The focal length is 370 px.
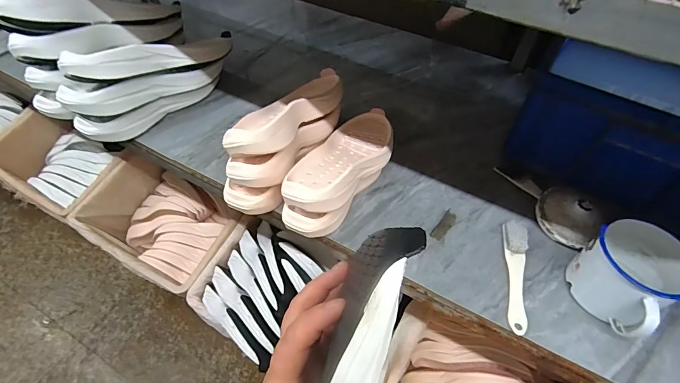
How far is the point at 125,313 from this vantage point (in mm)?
1415

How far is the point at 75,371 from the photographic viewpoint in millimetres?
1284

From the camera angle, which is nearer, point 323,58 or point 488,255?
point 488,255

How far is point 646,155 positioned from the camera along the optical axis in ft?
1.638

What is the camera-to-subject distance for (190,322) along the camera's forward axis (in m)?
1.389

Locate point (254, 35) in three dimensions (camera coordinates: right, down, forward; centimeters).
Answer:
(-20.8, -37.9, 88.5)

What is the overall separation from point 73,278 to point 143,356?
536mm

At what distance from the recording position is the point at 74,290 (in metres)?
1.472

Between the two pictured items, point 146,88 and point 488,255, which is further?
point 146,88

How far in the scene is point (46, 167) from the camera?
4.189 feet

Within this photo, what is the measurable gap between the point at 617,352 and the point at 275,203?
0.475 metres

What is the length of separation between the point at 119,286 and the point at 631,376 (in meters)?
1.636

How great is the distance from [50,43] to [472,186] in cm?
70.9

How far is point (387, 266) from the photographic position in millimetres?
182

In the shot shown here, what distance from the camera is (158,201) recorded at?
4.131ft

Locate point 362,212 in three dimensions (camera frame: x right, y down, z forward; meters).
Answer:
(0.034, 0.032, 0.553)

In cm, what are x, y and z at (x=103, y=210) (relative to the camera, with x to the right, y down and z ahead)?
(-73.7, 5.8, 113.8)

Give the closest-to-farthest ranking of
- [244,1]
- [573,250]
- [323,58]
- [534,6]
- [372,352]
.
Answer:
1. [372,352]
2. [534,6]
3. [573,250]
4. [323,58]
5. [244,1]

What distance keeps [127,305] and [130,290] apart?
0.064 m

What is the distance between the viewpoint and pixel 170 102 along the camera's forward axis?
26.34 inches

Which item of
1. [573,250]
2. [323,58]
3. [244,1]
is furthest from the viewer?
[244,1]

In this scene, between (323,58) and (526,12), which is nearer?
(526,12)

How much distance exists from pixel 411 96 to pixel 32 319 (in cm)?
164.0
